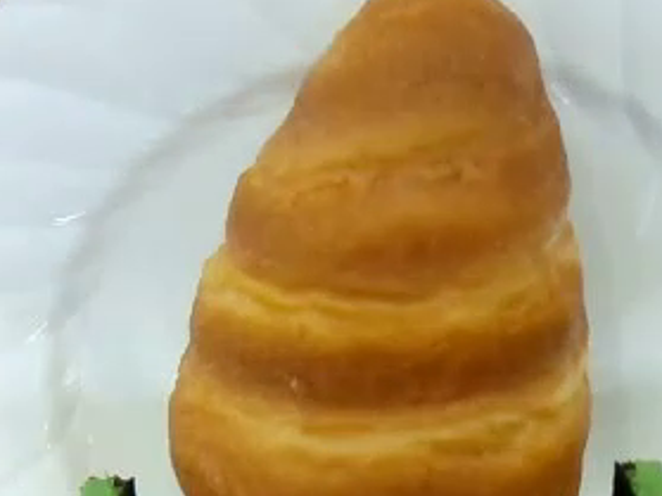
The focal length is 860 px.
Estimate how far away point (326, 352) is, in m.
0.117
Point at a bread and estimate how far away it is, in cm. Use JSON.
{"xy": [385, 338], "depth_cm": 11.5}
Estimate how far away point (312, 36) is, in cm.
13.0
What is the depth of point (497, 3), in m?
0.114
